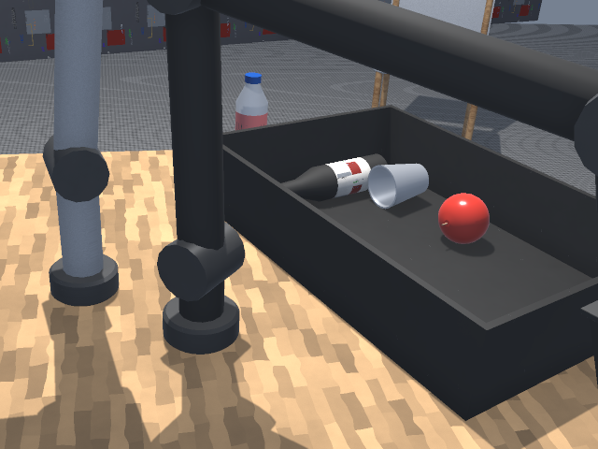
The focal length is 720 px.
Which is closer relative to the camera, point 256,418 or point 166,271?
point 256,418

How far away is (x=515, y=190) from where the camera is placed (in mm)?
1149

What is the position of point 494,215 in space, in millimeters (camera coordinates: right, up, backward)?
(326, 15, -1196)

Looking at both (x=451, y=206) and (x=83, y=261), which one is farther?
(x=451, y=206)

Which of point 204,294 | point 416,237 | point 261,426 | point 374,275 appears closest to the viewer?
point 261,426

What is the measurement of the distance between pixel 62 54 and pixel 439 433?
22.77 inches

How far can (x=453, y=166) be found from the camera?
1.249 m

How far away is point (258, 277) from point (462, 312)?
346mm

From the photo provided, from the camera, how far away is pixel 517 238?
1164mm

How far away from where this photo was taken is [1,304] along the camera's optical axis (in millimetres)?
905

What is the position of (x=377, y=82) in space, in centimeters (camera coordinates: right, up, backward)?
(30.4, 55.2, -279.9)

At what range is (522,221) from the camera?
1.150m

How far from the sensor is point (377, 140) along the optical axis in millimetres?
1366

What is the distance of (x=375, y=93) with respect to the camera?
2.819 metres

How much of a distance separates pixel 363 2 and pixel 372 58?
4.8 centimetres

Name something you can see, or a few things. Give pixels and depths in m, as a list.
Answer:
- bottle (334,179): 1.208 m
- cup (405,182): 1.197 m

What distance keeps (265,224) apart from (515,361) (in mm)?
413

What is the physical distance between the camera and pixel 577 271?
42.53 inches
